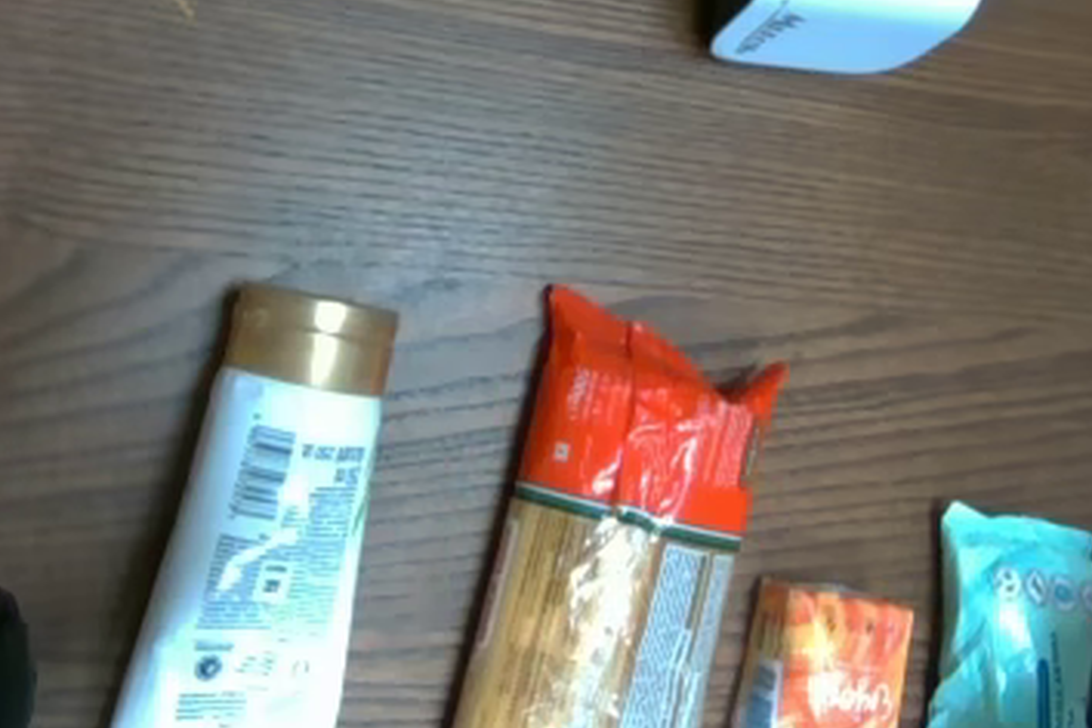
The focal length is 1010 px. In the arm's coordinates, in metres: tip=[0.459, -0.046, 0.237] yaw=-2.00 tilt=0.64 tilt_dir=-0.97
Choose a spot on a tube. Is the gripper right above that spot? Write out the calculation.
Tube: at (223, 720)
Going straight down, the gripper lands at: (290, 464)
Offset right in the picture: about -0.016 m
Offset up in the picture: about -0.073 m
Picture right, in the arm's axes = (cos(yaw), sin(yaw)) = (cos(-2.00), sin(-2.00)) = (-0.416, -0.909)
Picture up, in the arm's axes = (-sin(yaw), cos(yaw)) = (0.909, -0.416)
Move = offset right * picture right + offset up * picture up = -0.016 * (-0.416, -0.909) + (-0.073) * (0.909, -0.416) = (-0.060, 0.045) m
New position = tip + move = (0.459, -0.046) + (-0.060, 0.045) = (0.399, -0.001) m
Length of the move = sqrt((-0.060)^2 + 0.045^2) = 0.075 m
Lined up (within 0.02 m)? 0.075 >= 0.02, so no
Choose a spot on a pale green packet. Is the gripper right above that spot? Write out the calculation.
Pale green packet: at (1019, 569)
Going straight down, the gripper lands at: (290, 464)
Offset right in the picture: about 0.294 m
Offset up in the picture: about -0.052 m
Picture right, in the arm's axes = (cos(yaw), sin(yaw)) = (cos(-2.00), sin(-2.00)) = (-0.416, -0.909)
Picture up, in the arm's axes = (-sin(yaw), cos(yaw)) = (0.909, -0.416)
Move = offset right * picture right + offset up * picture up = 0.294 * (-0.416, -0.909) + (-0.052) * (0.909, -0.416) = (-0.170, -0.246) m
New position = tip + move = (0.459, -0.046) + (-0.170, -0.246) = (0.289, -0.292) m
Length of the move = sqrt((-0.170)^2 + (-0.246)^2) = 0.299 m
Lined up (within 0.02 m)? 0.299 >= 0.02, so no
